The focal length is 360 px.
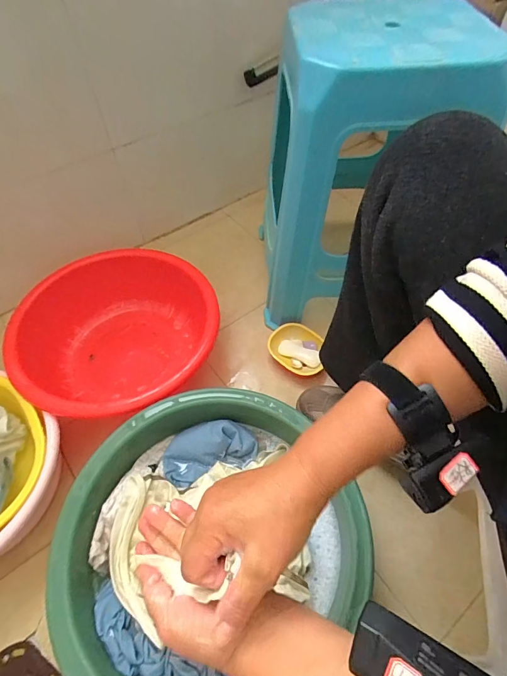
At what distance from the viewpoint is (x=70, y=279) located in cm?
74.6

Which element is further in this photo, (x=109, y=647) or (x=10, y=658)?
(x=10, y=658)

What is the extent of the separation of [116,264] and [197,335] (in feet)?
0.743

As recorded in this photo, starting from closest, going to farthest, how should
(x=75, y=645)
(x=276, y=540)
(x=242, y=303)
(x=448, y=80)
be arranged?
1. (x=276, y=540)
2. (x=75, y=645)
3. (x=448, y=80)
4. (x=242, y=303)

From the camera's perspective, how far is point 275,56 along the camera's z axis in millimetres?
781

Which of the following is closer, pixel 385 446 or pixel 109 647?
pixel 385 446

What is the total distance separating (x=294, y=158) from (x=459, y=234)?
318 millimetres

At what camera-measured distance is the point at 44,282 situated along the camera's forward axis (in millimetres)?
718

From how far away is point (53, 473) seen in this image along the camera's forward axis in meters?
0.528

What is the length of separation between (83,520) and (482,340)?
1.680 feet

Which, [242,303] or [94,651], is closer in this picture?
[94,651]

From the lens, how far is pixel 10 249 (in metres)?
0.791

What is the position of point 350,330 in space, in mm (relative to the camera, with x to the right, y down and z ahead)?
(135, -10, 506)

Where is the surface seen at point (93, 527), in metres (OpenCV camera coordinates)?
(-0.218, 0.257, 0.497)

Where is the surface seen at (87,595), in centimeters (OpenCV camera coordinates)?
(-20.4, 31.6, 44.8)

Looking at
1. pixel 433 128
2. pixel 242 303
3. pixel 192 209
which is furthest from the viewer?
pixel 192 209

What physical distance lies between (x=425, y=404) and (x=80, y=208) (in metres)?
0.851

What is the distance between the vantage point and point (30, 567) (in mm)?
547

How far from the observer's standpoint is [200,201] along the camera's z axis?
1007mm

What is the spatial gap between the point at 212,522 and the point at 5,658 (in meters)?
0.494

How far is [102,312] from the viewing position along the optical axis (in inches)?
31.58

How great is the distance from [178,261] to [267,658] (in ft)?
2.140

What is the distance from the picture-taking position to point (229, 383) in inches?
28.38
